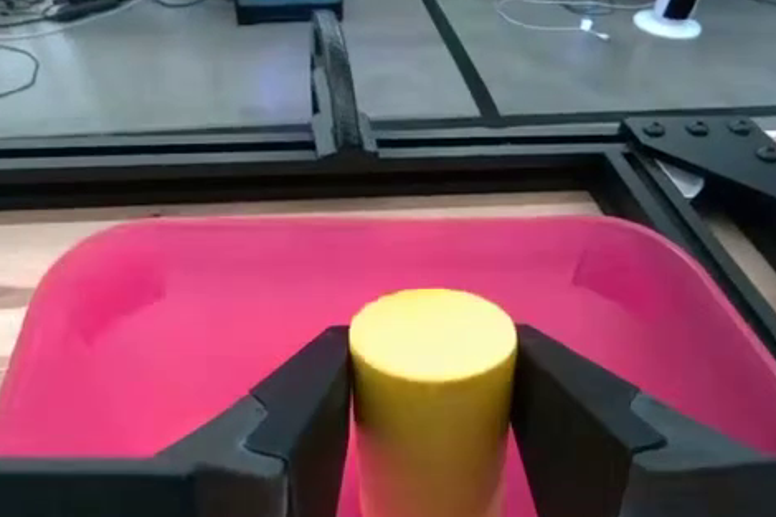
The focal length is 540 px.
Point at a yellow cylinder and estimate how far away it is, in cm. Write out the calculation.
Pixel: (433, 337)
Opposite edges: (357, 421), (507, 421)
Size in pixels = 507 - 357 = 150 px
Real size ≈ 2.6 cm
Distance from the camera = focal length × real size / size in pixels = 540 × 2.6 / 150 = 9.4 cm
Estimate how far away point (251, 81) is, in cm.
195.0
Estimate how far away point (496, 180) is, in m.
0.229
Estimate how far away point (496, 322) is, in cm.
9.4
